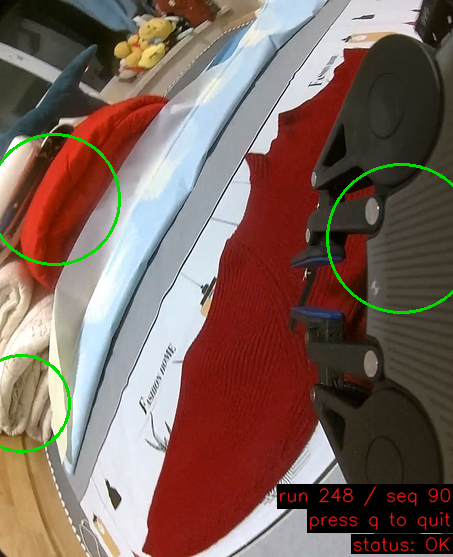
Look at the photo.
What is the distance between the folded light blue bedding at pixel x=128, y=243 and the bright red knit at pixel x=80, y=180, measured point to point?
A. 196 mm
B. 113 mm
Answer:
A
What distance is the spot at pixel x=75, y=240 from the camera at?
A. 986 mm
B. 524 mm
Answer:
B
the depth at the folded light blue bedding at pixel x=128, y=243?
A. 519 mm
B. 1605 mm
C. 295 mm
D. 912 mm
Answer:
A
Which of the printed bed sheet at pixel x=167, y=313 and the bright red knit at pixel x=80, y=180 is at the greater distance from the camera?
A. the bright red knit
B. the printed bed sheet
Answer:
A
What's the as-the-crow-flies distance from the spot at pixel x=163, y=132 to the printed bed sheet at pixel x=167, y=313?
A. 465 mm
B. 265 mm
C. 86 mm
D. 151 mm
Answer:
A
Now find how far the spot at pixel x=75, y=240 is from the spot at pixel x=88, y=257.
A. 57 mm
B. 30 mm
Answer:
A
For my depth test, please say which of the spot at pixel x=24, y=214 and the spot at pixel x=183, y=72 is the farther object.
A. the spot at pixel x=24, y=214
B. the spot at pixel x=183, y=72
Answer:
B
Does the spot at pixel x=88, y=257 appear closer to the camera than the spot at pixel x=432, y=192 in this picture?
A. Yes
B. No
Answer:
B
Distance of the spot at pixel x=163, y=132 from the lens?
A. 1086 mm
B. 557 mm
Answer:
B
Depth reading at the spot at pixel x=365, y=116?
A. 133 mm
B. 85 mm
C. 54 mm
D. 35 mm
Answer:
C
